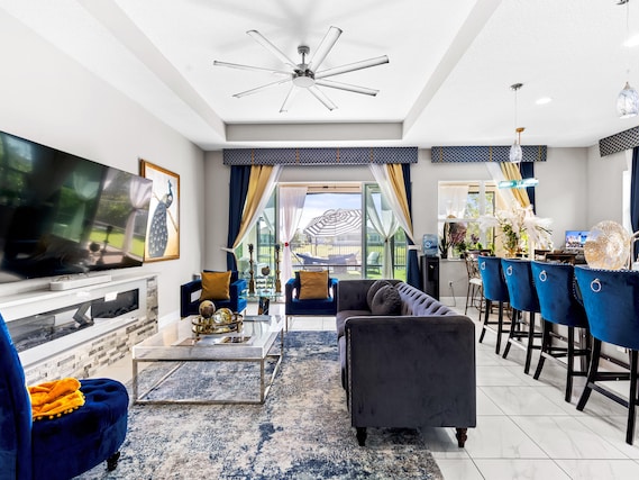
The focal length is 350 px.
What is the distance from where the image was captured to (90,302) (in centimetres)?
288

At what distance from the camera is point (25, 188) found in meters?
2.36

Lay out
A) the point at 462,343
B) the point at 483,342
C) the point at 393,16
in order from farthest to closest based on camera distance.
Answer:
the point at 483,342 → the point at 393,16 → the point at 462,343

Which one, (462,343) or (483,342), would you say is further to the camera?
(483,342)

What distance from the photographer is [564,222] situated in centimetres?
601

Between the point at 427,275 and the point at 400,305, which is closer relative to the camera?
the point at 400,305

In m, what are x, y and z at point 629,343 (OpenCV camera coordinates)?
(1.82, 0.61, 2.02)

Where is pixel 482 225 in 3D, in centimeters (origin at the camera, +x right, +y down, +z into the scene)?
(197, -18, 419)

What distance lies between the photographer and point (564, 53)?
2.91 metres

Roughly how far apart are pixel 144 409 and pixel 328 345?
1923mm

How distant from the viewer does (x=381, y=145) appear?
5.81m

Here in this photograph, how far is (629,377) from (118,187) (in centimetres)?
436

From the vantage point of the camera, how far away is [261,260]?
21.2 ft

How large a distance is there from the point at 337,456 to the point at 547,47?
11.1ft

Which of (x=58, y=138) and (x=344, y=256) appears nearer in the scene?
(x=58, y=138)

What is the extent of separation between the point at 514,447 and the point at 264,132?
4958 millimetres

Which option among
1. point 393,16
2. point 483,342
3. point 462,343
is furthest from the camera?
point 483,342

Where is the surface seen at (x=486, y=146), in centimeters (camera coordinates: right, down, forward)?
(285, -159, 590)

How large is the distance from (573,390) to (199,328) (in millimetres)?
3043

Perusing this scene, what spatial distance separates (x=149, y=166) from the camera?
4256mm

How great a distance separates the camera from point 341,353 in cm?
250

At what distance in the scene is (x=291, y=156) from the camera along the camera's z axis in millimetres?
5924

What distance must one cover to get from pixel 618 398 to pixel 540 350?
997 millimetres
